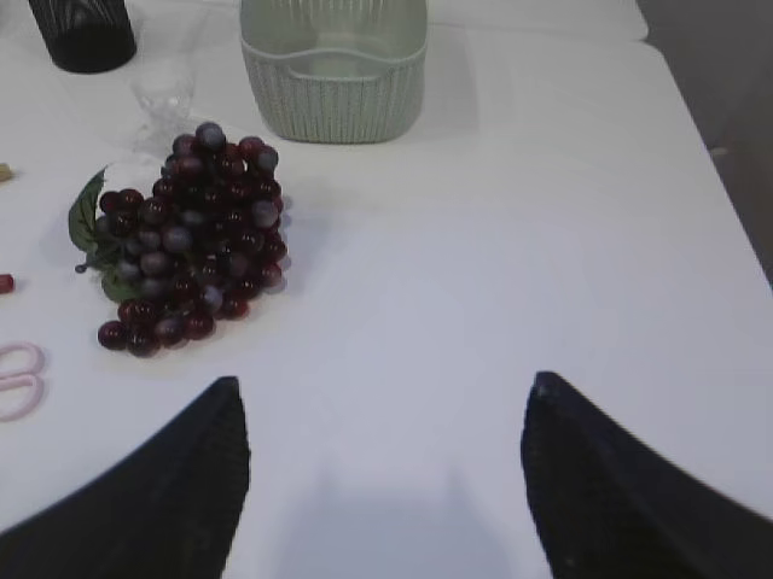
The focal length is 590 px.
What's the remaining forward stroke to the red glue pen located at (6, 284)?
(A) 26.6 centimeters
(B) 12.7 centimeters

(A)

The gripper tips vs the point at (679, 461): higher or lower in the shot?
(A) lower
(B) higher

(B)

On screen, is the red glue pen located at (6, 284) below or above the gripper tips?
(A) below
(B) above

(B)

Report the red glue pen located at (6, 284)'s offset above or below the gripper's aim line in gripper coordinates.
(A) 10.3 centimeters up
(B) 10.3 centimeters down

(B)

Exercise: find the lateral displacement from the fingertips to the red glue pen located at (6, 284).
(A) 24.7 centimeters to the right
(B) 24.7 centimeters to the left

(B)

